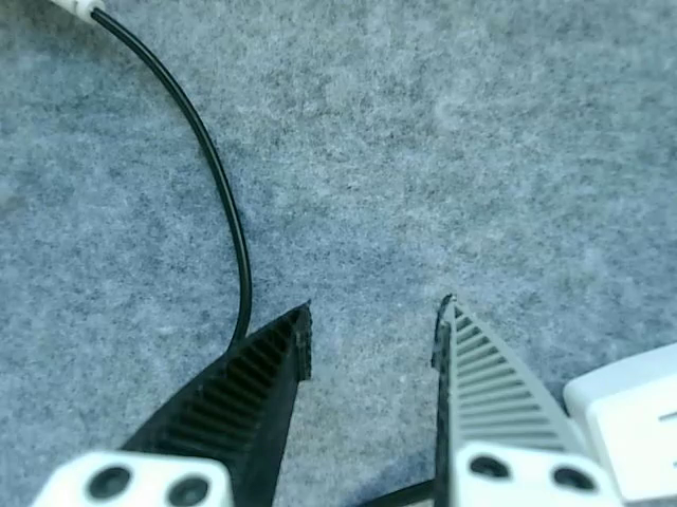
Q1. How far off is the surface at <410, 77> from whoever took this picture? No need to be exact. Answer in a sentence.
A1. The surface at <410, 77> is at a depth of 5 in.

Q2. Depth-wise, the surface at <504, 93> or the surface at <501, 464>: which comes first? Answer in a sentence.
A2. In this photo, of the surface at <504, 93> and the surface at <501, 464>, the one closer to the camera is the surface at <501, 464>.

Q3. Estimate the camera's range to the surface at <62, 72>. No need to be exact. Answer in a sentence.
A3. The surface at <62, 72> lies at roughly 6 in from the camera.

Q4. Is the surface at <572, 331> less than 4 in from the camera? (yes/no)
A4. no

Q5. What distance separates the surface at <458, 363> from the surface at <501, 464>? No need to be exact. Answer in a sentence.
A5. The surface at <458, 363> and the surface at <501, 464> are 1 in apart.

